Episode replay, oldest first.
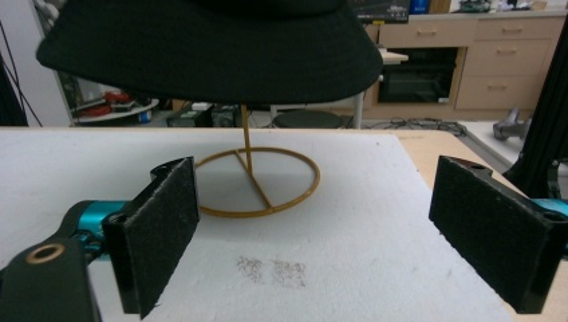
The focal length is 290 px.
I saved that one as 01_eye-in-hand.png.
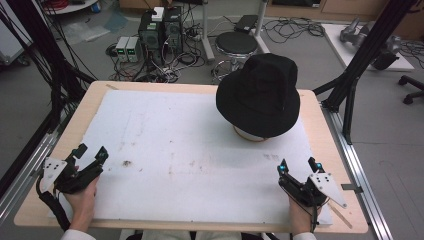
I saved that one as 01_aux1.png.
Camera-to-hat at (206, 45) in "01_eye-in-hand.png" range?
It's 16.9cm away.
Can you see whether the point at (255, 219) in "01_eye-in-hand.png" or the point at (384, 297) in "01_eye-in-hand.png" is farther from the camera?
The point at (255, 219) in "01_eye-in-hand.png" is deeper.
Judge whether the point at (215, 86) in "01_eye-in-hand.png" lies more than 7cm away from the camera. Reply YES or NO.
YES
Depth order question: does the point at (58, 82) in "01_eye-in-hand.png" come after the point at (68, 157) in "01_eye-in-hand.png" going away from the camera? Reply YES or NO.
YES
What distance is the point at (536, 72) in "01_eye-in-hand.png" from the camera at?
Roughly 228.6cm.
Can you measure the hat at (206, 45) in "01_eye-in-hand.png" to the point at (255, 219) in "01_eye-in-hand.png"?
About 15.2cm apart.
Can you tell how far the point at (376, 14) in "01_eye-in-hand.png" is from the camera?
Its depth is about 171.6cm.
